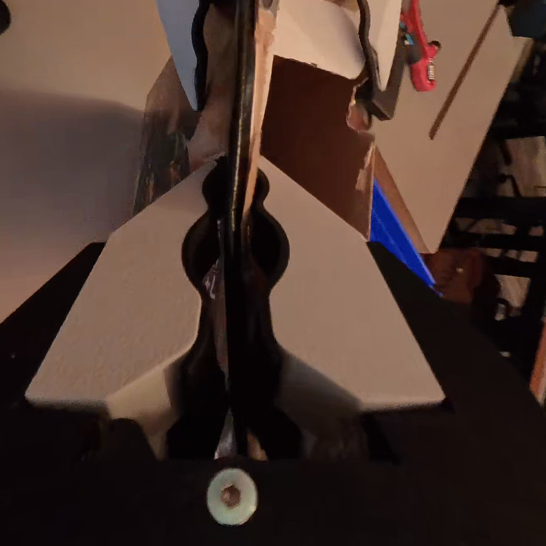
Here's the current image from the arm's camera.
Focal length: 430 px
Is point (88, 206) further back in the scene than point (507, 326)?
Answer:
no
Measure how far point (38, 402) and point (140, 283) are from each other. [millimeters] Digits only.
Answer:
26
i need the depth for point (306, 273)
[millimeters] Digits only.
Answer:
89
